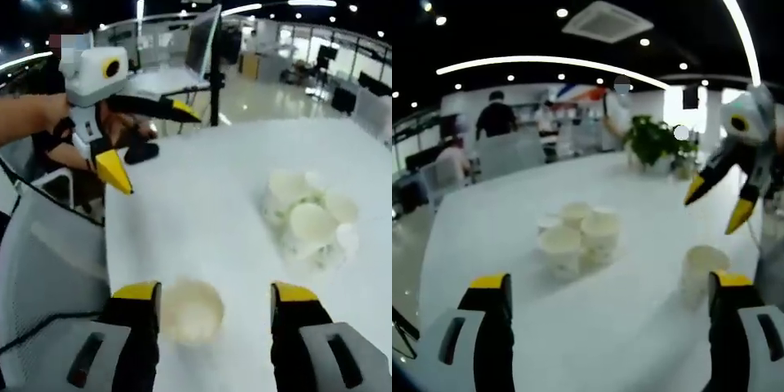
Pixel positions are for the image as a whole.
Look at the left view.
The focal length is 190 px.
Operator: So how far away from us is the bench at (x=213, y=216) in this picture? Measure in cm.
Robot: 34.2
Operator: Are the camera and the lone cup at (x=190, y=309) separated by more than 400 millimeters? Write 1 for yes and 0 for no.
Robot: 0
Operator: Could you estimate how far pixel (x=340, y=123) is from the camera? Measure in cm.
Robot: 66.9
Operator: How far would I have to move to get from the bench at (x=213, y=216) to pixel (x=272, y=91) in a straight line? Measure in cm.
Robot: 421.2
